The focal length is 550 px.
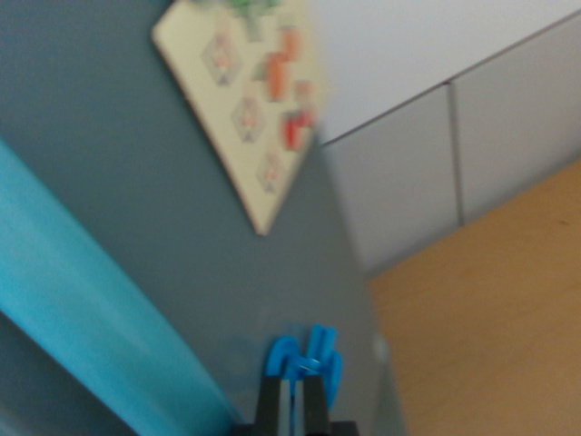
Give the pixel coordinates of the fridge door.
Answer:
[136, 182]

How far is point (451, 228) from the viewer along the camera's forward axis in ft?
1.961

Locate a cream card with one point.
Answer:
(241, 100)

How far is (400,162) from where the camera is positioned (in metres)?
0.505

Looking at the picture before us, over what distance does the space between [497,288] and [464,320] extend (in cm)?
4.8

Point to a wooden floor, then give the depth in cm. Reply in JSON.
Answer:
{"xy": [490, 318], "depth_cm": 50.7}

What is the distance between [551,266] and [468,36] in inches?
9.08

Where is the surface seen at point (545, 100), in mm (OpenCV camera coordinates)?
(241, -119, 539)

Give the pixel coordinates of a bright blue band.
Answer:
(82, 318)

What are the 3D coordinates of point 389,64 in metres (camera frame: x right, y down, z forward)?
(0.074, -0.125, 0.434)

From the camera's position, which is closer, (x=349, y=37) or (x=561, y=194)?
(x=349, y=37)

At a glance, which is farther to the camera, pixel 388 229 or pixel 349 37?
pixel 388 229

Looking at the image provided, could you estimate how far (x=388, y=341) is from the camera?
520mm

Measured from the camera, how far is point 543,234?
558 mm

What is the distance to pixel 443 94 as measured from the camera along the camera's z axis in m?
0.477

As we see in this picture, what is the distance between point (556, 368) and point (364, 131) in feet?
0.824

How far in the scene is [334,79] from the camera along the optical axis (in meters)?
0.422

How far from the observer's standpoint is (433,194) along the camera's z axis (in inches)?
21.70

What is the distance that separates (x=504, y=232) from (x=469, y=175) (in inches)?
2.80

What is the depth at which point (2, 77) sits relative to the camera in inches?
4.50
